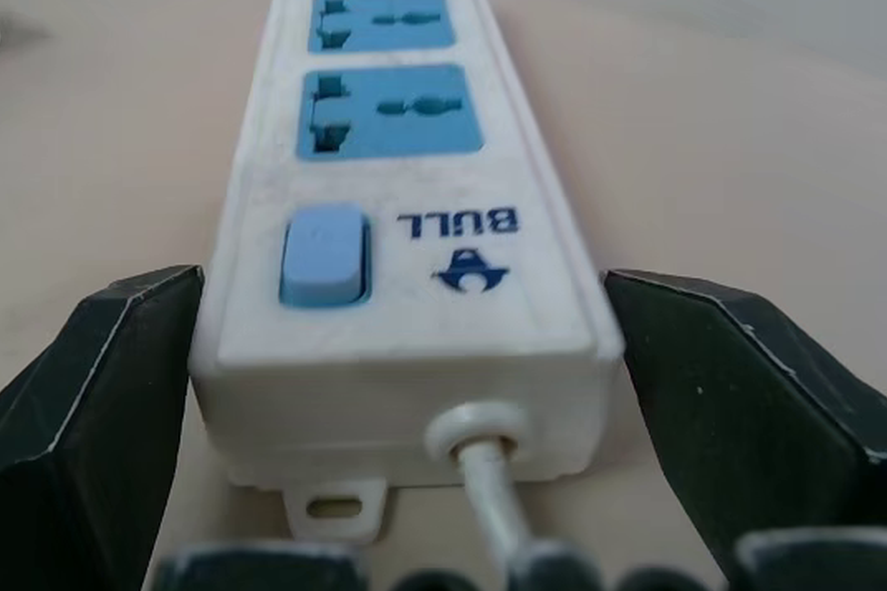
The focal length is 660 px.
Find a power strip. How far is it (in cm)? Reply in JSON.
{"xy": [404, 307], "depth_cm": 8.5}
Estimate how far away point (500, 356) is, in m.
0.080
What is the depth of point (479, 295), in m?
0.086
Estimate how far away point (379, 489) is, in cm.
9.5
